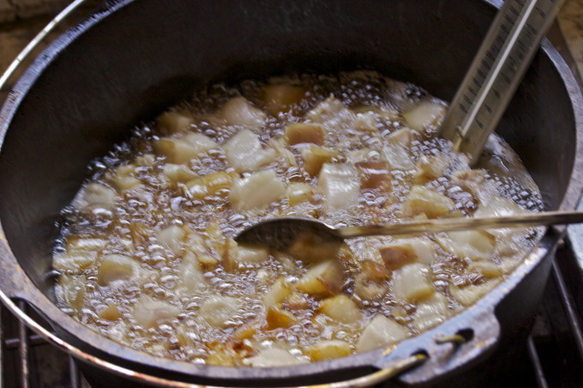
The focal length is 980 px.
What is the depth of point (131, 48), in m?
0.68
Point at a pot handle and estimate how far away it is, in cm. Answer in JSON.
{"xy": [448, 345], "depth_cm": 44.8}
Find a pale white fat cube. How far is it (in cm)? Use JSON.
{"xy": [273, 358], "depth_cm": 52.0}
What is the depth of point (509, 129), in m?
0.67
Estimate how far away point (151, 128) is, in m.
0.71
